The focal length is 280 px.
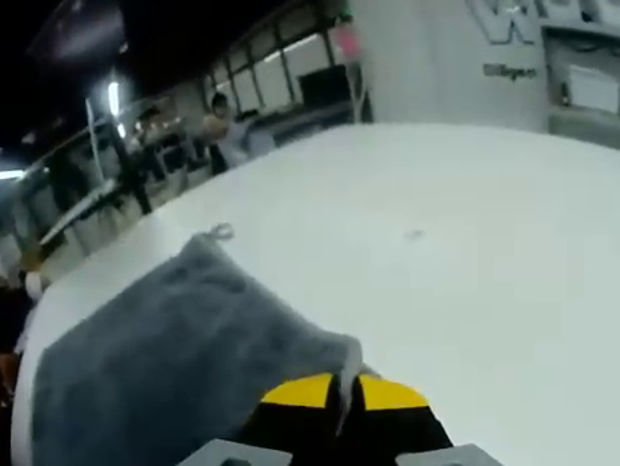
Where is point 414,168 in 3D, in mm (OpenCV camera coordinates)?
(172, -109, 444)

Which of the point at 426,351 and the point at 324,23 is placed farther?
the point at 324,23

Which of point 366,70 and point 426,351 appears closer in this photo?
point 426,351

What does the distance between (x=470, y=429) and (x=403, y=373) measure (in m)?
0.057

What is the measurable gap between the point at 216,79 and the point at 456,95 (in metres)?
4.960

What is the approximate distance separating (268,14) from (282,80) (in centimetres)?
117.7

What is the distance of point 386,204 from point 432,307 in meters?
0.190

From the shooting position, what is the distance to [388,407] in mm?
76

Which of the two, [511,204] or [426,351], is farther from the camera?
[511,204]

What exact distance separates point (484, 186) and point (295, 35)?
4.175 m

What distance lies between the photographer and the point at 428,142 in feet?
1.895

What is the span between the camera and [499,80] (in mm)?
1637

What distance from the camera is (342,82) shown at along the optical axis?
3.049 meters

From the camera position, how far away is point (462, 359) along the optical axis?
0.475ft

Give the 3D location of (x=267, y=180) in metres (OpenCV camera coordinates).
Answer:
(-0.094, -0.113, 0.608)

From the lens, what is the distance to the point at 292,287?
0.260 m

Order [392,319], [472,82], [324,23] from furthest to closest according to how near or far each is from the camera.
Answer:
[324,23], [472,82], [392,319]

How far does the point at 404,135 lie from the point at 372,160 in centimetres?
21.8

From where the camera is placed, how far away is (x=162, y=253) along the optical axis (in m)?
0.439

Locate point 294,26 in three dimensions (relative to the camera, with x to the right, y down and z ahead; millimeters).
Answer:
(-312, -2995, 3313)

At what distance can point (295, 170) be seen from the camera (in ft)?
2.050

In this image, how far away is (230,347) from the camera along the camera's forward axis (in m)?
0.188

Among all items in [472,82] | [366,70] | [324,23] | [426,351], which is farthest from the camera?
[324,23]
